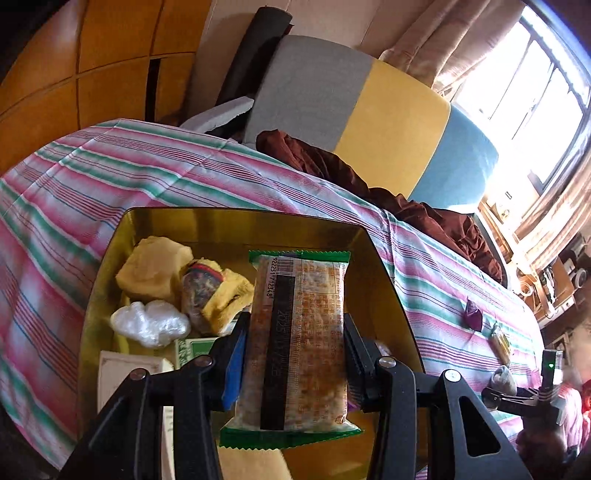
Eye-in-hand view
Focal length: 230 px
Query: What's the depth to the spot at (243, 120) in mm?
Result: Approximately 807 mm
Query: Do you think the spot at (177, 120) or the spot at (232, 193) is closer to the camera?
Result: The spot at (232, 193)
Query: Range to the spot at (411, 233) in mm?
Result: Approximately 404 mm
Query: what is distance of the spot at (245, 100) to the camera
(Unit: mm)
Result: Approximately 722 mm
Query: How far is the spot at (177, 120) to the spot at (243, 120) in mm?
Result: Approximately 510 mm
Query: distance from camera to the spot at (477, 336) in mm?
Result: Approximately 304 mm
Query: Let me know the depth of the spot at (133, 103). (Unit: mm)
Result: Approximately 605 mm
